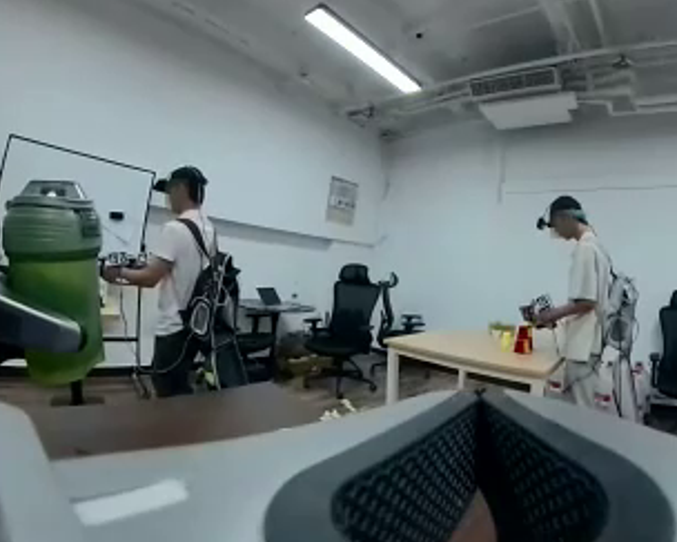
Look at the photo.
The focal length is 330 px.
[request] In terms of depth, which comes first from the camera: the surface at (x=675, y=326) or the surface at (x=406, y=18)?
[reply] surface at (x=675, y=326)
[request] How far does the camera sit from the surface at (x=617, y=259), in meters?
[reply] 2.4
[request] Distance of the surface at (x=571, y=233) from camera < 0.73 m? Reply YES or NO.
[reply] NO
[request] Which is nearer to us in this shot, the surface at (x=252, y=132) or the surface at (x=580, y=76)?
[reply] surface at (x=580, y=76)
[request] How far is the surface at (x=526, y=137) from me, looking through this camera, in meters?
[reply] 3.2
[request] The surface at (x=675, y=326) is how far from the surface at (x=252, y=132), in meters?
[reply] 4.5
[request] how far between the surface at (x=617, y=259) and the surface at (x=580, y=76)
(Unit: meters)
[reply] 1.9
